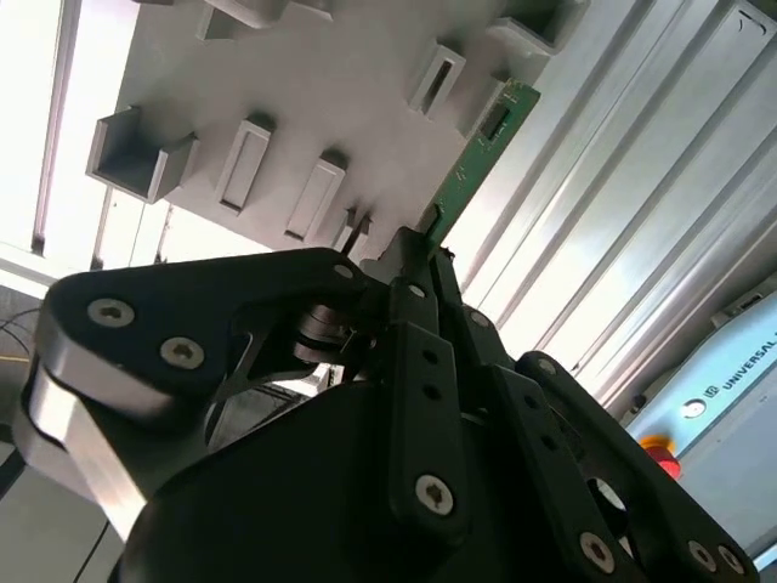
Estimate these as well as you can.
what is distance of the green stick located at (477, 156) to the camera 0.160 metres.
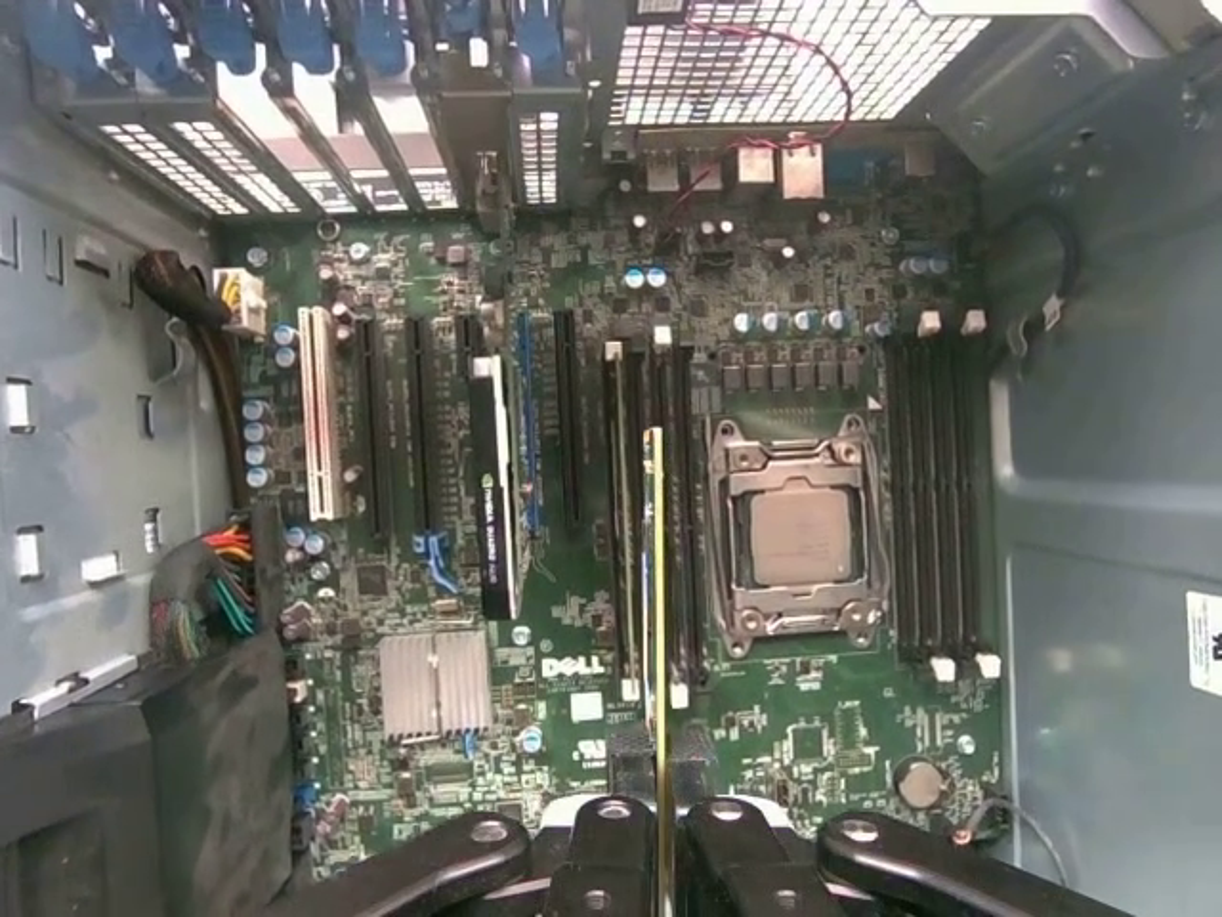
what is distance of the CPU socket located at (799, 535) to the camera 0.323 metres.
